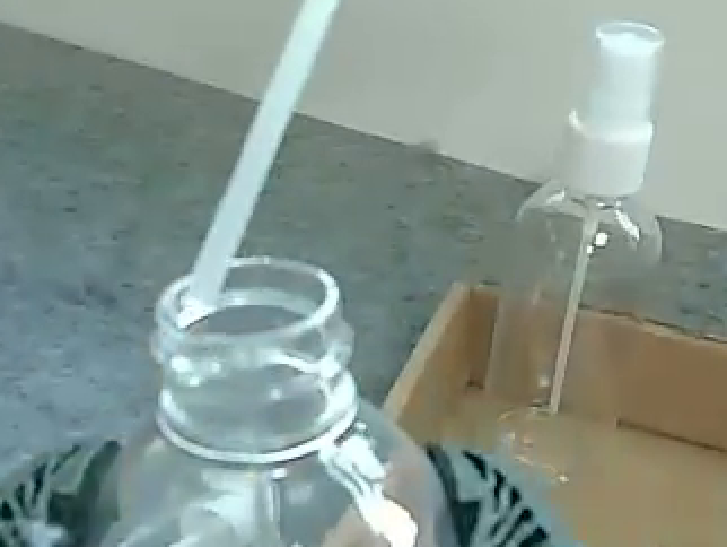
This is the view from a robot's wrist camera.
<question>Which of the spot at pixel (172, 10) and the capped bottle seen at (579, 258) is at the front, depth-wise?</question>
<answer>the capped bottle seen at (579, 258)</answer>
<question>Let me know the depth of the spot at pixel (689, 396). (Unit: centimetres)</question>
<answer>~33.4 cm</answer>
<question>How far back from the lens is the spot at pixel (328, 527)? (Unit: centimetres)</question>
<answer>~9.9 cm</answer>
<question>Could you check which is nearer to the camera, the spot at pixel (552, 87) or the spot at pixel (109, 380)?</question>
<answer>the spot at pixel (109, 380)</answer>
